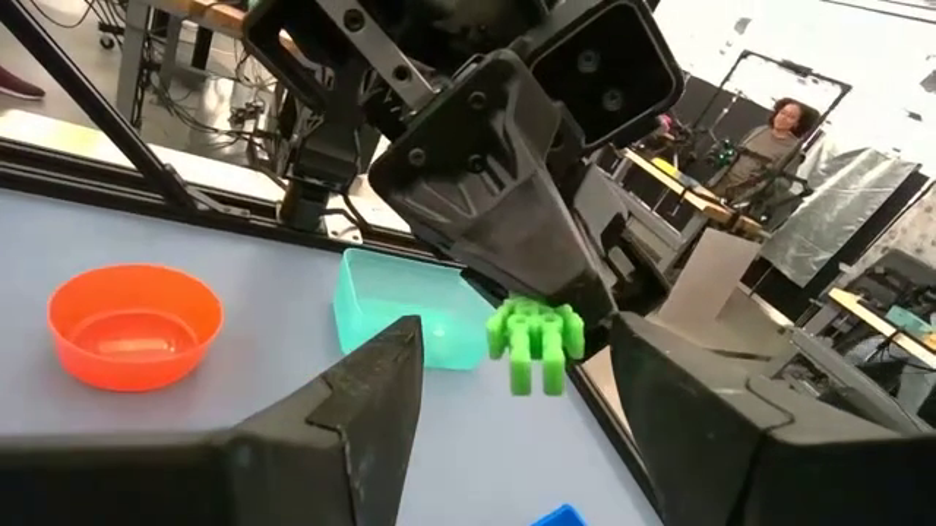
Estimate the camera's range to the small green hand-shaped trinket at pixel [534, 332]. Roughly is fine. Answer in a sentence. The camera sees the small green hand-shaped trinket at pixel [534, 332] at a depth of 111 millimeters.
Sideways distance, fingertips to the small green hand-shaped trinket at pixel [534, 332]? Roughly is fine. Answer in a sentence. The lateral shift required before the jaws line up with the small green hand-shaped trinket at pixel [534, 332] is 5 millimeters right.
